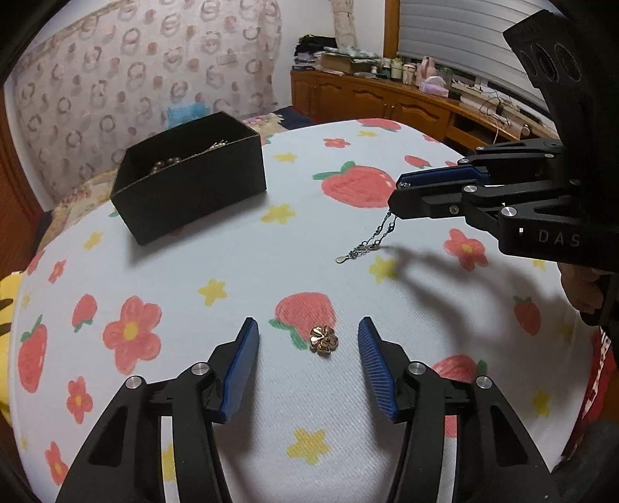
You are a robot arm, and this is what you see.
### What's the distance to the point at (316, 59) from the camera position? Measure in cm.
It's about 141.7 cm away.

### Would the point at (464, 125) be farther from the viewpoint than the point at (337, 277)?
Yes.

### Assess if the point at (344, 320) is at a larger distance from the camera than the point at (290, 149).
No.

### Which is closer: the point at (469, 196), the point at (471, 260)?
Going with the point at (469, 196).

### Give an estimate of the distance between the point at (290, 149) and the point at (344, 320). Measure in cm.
That's roughly 22.3 cm.

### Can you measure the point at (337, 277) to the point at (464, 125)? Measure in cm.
~131.9 cm

